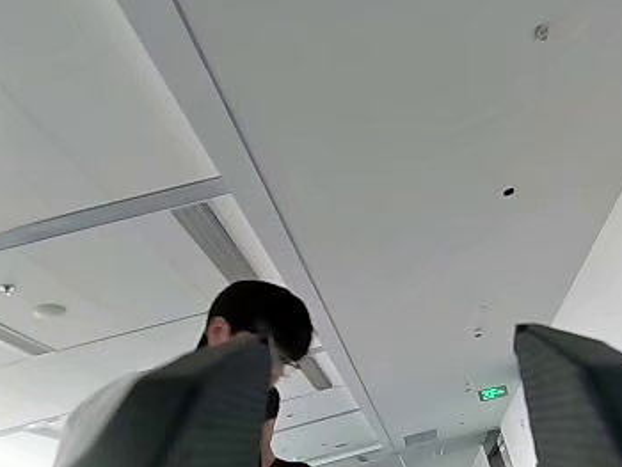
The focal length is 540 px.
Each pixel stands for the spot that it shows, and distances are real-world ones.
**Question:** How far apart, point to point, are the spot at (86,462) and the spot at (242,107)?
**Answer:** 1.47 m

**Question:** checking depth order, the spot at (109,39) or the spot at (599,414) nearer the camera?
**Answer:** the spot at (599,414)

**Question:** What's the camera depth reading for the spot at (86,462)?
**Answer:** 0.06 m

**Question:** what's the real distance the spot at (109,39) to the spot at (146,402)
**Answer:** 1.57 m

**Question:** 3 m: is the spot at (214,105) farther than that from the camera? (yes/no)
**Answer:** no

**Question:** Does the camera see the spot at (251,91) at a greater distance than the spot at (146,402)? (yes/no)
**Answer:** yes

